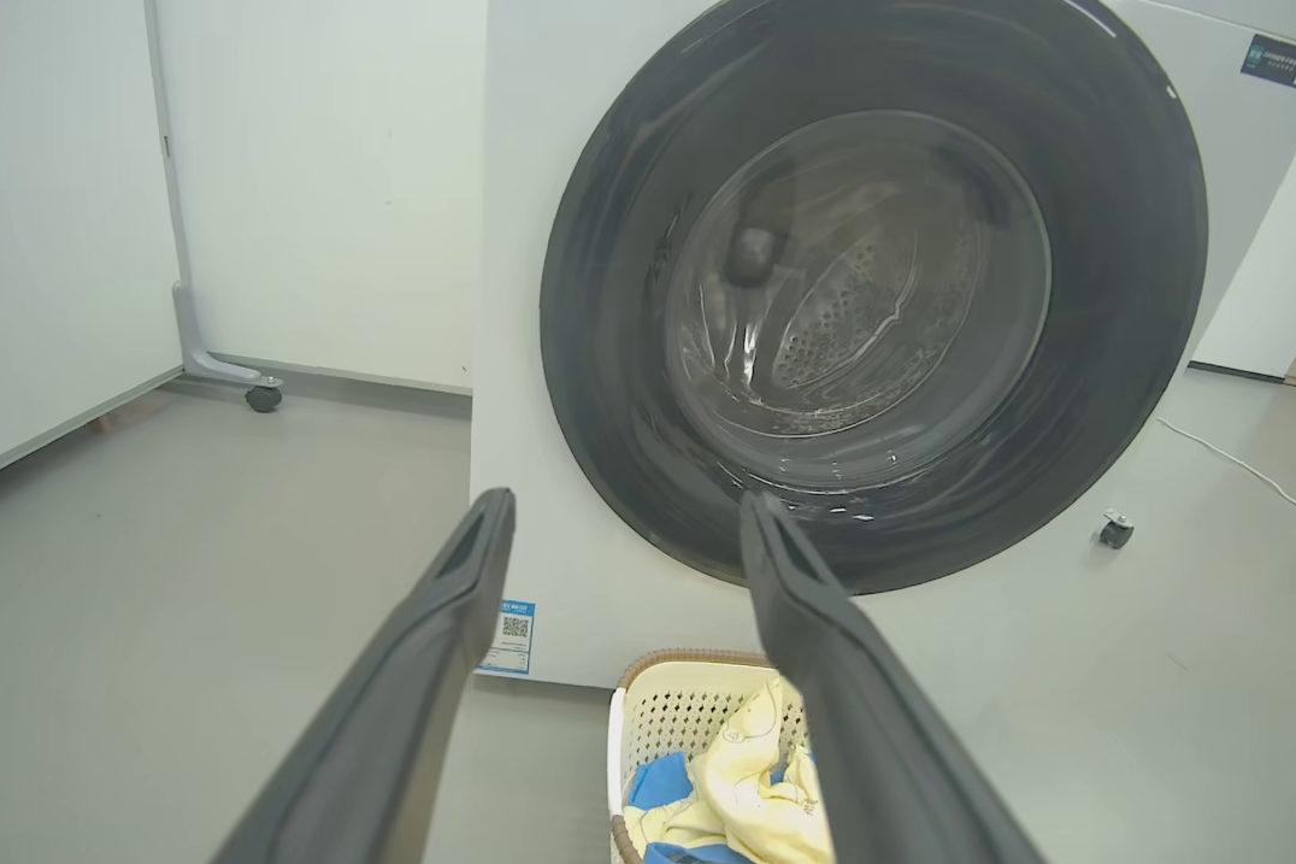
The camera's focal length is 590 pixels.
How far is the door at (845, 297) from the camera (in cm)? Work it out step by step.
Actual size ≈ 47.7 cm
Edge pixels: (540, 297), (1200, 297)
Size in pixels = 1200 - 540 = 660 px
Distance from the camera = focal length · actual size / size in pixels = 590 · 47.7 / 660 = 42.6 cm
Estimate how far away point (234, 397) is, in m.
1.229
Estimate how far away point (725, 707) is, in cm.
58.9
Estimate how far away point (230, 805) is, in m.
0.509
